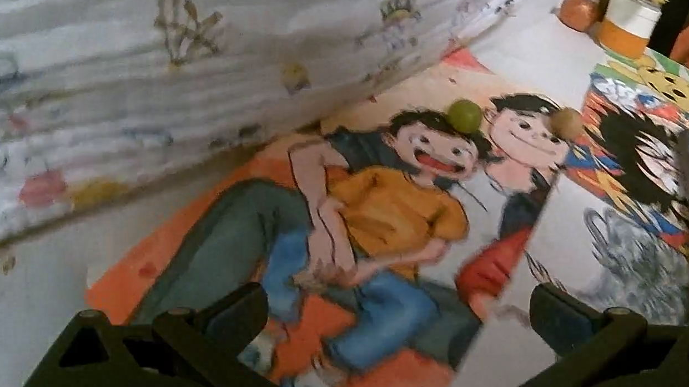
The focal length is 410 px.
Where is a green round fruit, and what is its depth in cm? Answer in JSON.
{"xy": [464, 113], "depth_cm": 29.4}
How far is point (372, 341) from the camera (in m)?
0.17
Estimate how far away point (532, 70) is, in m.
0.43
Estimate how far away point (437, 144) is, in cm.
28.7
